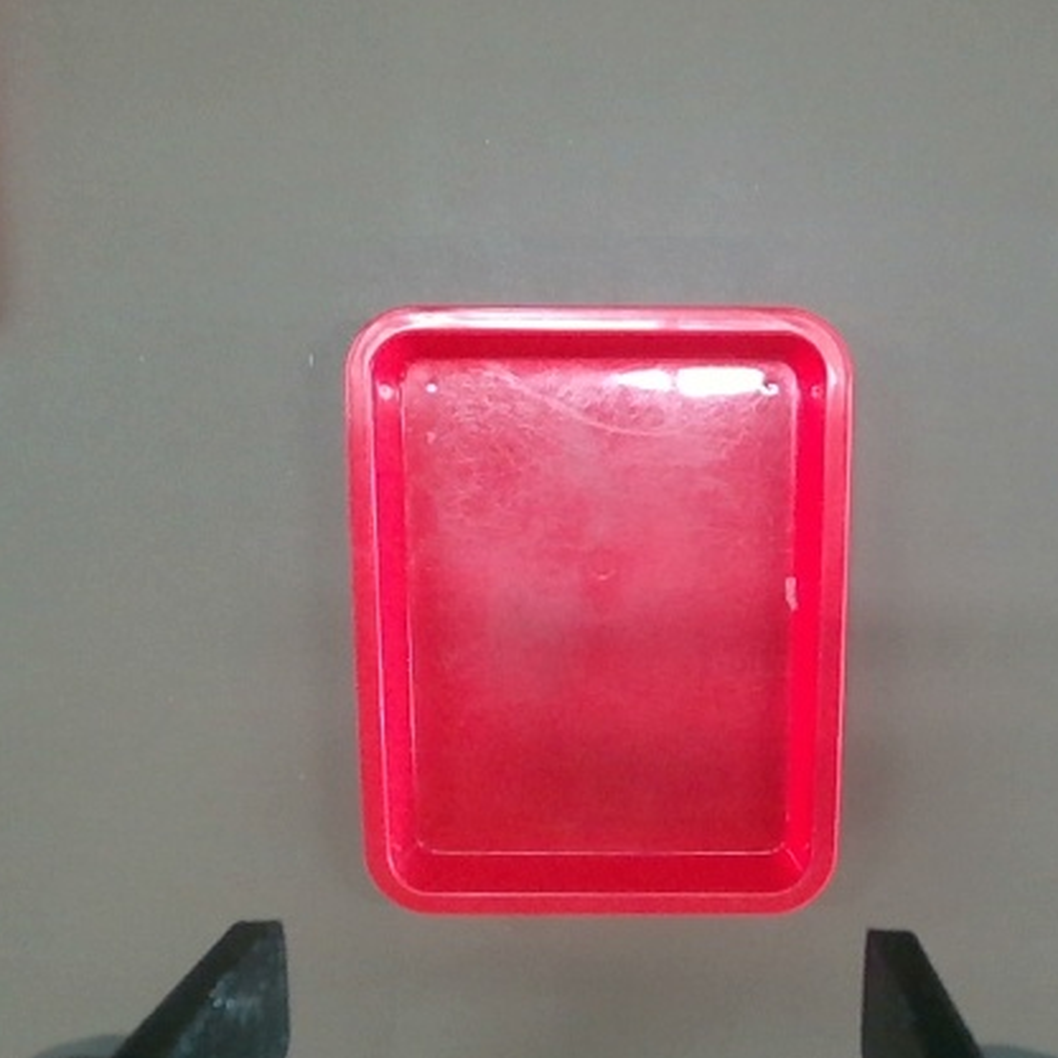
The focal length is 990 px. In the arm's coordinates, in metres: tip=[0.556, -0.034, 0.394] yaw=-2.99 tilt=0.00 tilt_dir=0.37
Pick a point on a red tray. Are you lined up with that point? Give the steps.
Red tray: at (601, 492)
Spot straight below the gripper: (625, 615)
Error right in the picture ≈ -0.013 m
Error up in the picture ≈ 0.070 m
Picture right, in the arm's axes = (cos(yaw), sin(yaw)) = (cos(-2.99), sin(-2.99)) = (-0.989, -0.151)
Picture up, in the arm's axes = (-sin(yaw), cos(yaw)) = (0.151, -0.989)
Move = error right · picture right + error up · picture up = -0.013 · (-0.989, -0.151) + 0.070 · (0.151, -0.989) = (0.023, -0.067) m
Goal = tip + move = (0.556, -0.034) + (0.023, -0.067) = (0.579, -0.101) m
Distance to move = √(0.023² + (-0.067)²) = 0.071 m
Lined up (within 0.02 m)? 0.071 ≥ 0.02, so no
